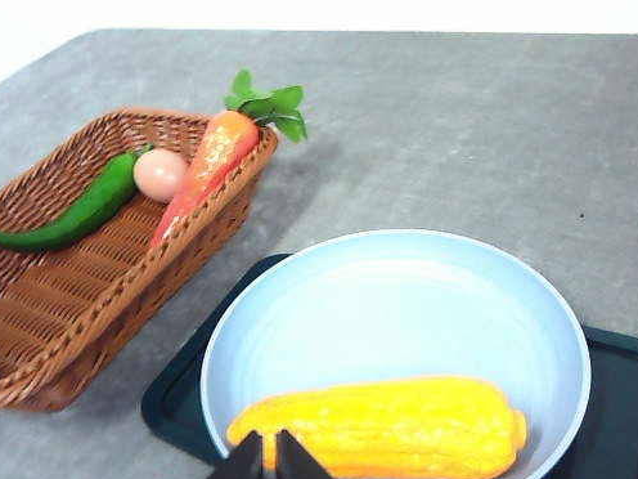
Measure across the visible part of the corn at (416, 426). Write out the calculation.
Real span: about 13.2 cm
Opposite edges: (233, 421), (525, 430)
Apparent span = sqrt((525 - 233)^2 + (430 - 421)^2) = 292 px
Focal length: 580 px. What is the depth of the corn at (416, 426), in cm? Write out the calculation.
Depth = focal length * real span / apparent span = 580 * 13.2 / 292 = 26.2 cm
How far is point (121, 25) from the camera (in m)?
0.910
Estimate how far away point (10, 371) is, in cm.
39.0
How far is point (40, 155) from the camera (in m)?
0.653
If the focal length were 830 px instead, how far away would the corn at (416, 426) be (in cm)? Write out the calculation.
Depth = focal length * real span / apparent span = 830 * 13.2 / 292 = 37.5 cm
